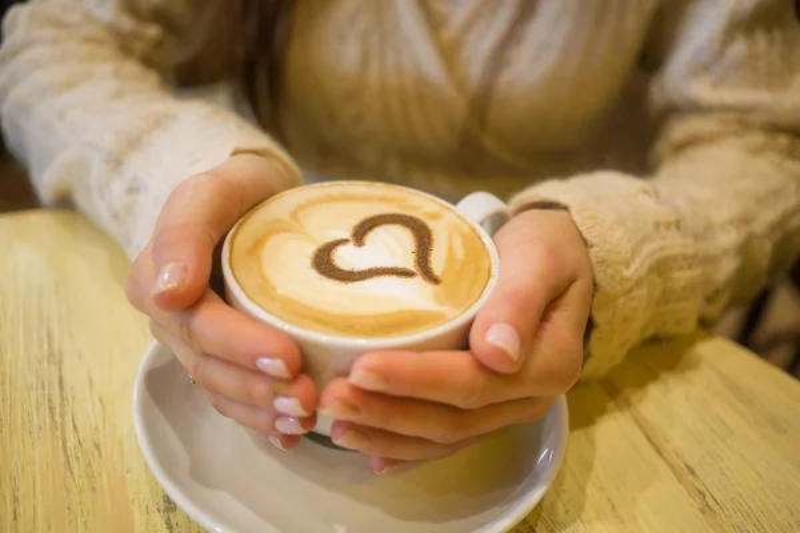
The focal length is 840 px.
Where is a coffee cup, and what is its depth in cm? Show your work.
Location: (364, 269)
Opposite edges: (226, 280), (498, 261)
Apparent span = sqrt((498 - 226)^2 + (280 - 261)^2) = 273 px
Physical span: about 10.3 cm
Depth = focal length * physical span / apparent span = 840 * 10.3 / 273 = 31.7 cm
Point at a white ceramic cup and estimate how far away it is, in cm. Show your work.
Location: (348, 349)
Opposite edges: (298, 344), (498, 259)
Apparent span = sqrt((498 - 298)^2 + (344 - 259)^2) = 217 px
Physical span: about 7.4 cm
Depth = focal length * physical span / apparent span = 840 * 7.4 / 217 = 28.6 cm
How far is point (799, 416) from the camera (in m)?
0.37
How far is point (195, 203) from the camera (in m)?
0.32
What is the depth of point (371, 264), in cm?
32.2
